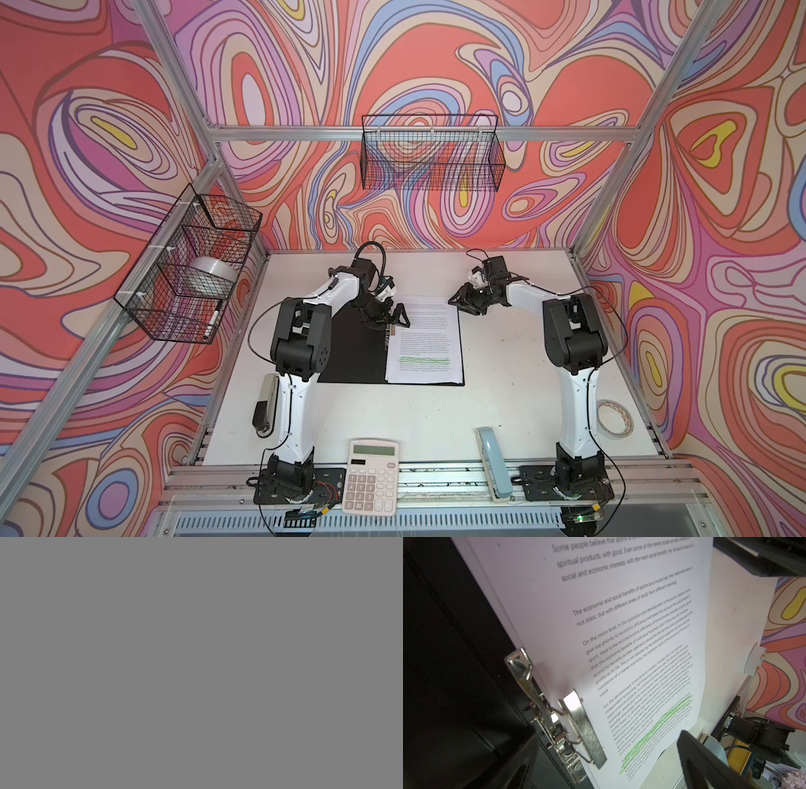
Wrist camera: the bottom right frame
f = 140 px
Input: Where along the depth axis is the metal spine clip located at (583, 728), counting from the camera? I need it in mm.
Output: 91 millimeters
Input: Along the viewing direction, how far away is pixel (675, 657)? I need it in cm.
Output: 17.4 centimeters
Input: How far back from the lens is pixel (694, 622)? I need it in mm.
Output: 180 millimeters
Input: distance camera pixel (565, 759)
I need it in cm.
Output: 11.6 centimeters
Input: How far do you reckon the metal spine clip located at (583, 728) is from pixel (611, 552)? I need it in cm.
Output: 10.8 centimeters
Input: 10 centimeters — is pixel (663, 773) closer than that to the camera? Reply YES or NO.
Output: NO
